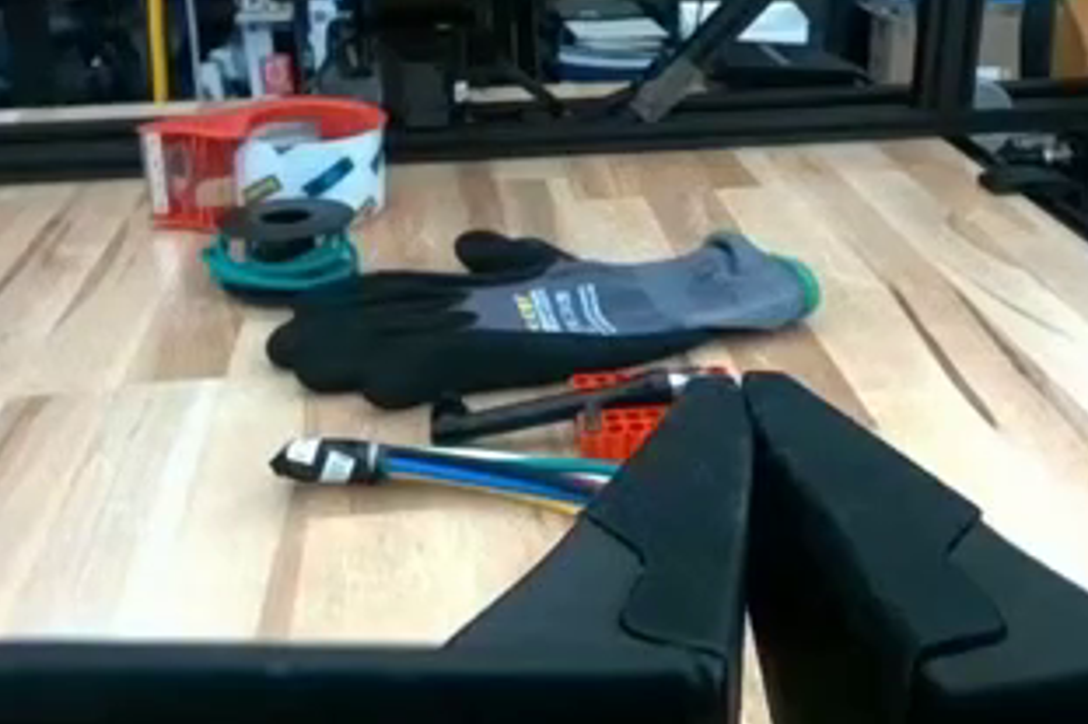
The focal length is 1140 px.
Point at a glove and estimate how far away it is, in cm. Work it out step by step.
Pixel: (411, 341)
Opposite edges: (269, 348), (793, 260)
Size in the image = √((793 - 269)² + (348 - 260)²) = 531 px
Real size ≈ 24.3 cm
Distance from the camera = focal length × real size / size in the image = 1140 × 24.3 / 531 = 52.2 cm
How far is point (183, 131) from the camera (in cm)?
63.6
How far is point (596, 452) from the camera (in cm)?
42.2
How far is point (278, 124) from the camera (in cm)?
66.3
